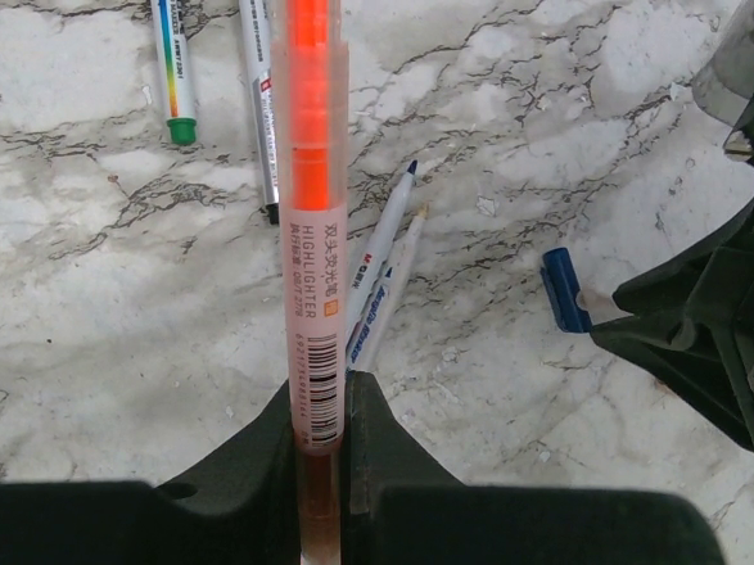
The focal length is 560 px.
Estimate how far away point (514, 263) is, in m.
0.258
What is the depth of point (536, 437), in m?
0.269
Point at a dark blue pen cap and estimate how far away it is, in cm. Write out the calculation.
Position in the image: (558, 270)
Endpoints: (551, 250), (577, 332)
Apparent size = sqrt((577 - 551)**2 + (332 - 250)**2) = 86 px
True size ~ 4.0 cm
Distance from the camera = focal length * true size / apparent size = 560 * 4.0 / 86 = 26.0 cm
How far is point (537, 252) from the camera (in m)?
0.261
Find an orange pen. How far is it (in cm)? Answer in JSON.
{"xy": [308, 44], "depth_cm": 6.9}
